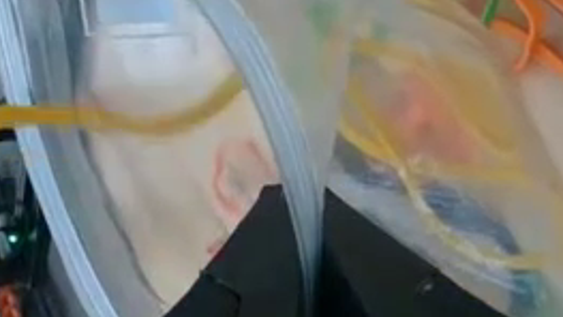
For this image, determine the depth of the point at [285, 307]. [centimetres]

6.9 centimeters.

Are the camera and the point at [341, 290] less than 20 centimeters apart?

Yep.

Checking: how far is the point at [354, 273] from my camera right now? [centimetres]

7.8 centimeters.

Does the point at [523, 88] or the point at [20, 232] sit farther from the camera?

The point at [20, 232].

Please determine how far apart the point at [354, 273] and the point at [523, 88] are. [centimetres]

20.1 centimeters.

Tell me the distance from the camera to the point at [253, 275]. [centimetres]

7.5 centimeters.

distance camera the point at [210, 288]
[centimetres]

7.2 centimeters.

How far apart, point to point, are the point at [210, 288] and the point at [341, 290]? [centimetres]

1.6 centimeters.

